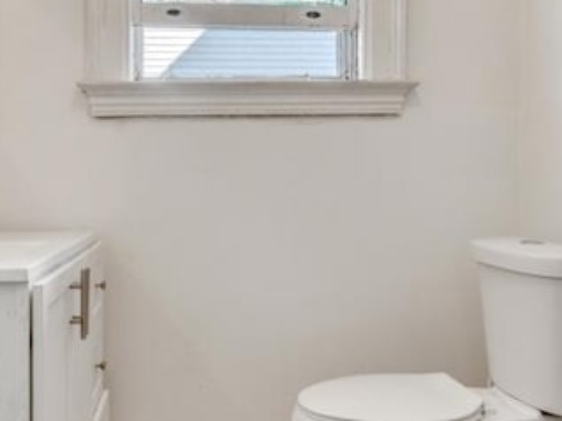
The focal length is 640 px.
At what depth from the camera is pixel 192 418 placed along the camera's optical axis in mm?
1978

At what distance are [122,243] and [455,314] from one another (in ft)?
3.55

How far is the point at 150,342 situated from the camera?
1962 millimetres

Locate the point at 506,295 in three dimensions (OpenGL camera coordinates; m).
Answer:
(0.55, -0.21, -1.67)

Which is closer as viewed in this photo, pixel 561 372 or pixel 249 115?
pixel 561 372

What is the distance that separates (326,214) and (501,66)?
28.6 inches

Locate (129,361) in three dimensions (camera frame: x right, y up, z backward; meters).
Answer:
(-0.48, -0.48, -1.94)

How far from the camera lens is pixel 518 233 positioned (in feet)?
7.07

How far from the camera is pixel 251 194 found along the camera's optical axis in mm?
2029

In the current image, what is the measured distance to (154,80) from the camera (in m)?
1.96

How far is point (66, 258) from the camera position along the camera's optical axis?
1282mm

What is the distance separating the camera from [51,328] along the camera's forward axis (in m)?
1.07

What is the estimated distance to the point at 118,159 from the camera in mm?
1957

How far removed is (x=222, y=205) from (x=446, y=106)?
30.7 inches

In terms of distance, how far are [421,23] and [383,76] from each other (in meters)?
0.21

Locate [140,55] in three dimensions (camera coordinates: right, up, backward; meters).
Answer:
(-0.45, 0.50, -2.02)

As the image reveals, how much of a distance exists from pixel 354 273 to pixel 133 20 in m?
1.06

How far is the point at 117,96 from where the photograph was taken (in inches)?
76.0

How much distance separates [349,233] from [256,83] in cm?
56

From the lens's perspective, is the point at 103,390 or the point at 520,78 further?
the point at 520,78

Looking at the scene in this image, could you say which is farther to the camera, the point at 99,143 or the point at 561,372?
the point at 99,143
